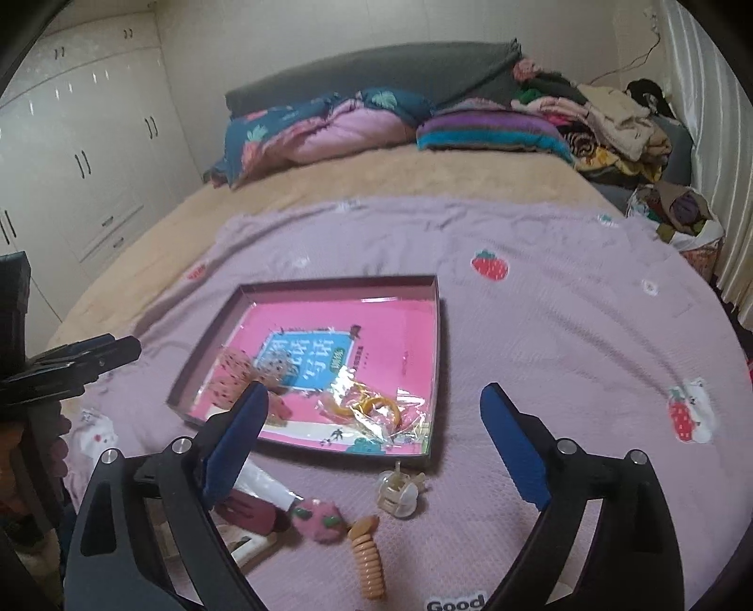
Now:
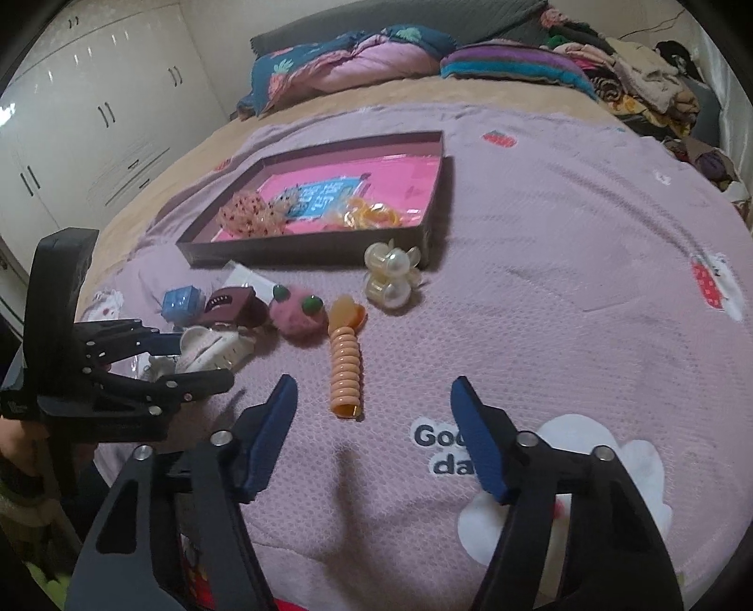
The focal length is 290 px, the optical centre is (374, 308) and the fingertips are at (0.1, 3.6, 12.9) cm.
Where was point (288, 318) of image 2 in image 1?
[313, 534]
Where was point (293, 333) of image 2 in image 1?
[318, 540]
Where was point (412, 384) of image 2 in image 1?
[423, 575]
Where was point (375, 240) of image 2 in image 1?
[384, 466]
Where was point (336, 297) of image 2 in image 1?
[353, 512]
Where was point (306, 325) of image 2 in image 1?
[329, 536]
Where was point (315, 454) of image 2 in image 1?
out of view
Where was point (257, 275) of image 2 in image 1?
[268, 477]
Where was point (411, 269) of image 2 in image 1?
[418, 489]
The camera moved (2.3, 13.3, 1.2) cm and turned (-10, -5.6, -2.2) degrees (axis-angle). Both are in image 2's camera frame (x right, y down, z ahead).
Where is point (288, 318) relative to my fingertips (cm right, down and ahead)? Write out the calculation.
In image 1: (313, 534)
Lens distortion: too large to triangulate
Estimated depth: about 19.0 cm
Right of the camera: about -5.8 cm
Down from the camera: about 0.7 cm
From the fingertips = (right, down, depth) - fingertips = (-5.8, 0.7, 19.0) - (0.1, 3.6, 12.9) = (-5.9, -2.9, 6.1) cm
Between the fingers? no
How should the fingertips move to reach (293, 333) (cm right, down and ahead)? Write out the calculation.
In image 1: (318, 540)
Lens distortion: too large to triangulate
Estimated depth: about 19.5 cm
Right of the camera: about -5.6 cm
Down from the camera: about 1.7 cm
From the fingertips = (right, down, depth) - fingertips = (-5.6, 1.7, 19.5) - (0.1, 3.6, 12.9) = (-5.7, -1.9, 6.6) cm
Between the fingers? no
